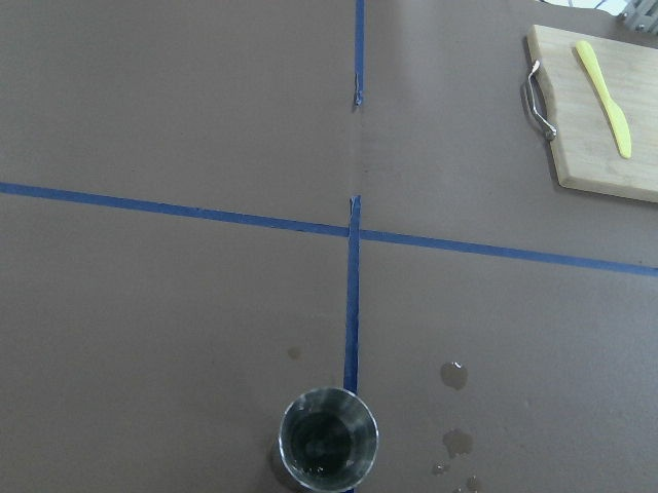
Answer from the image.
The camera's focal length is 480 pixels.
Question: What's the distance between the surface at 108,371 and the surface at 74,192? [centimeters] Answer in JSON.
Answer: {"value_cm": 15.7}

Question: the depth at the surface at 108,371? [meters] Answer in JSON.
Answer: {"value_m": 0.335}

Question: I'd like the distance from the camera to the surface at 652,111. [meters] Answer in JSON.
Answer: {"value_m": 0.545}

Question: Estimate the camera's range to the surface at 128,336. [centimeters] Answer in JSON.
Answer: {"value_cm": 34.8}

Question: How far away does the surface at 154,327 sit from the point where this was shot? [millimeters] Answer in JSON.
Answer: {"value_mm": 354}

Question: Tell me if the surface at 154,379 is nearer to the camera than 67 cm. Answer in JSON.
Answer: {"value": true}

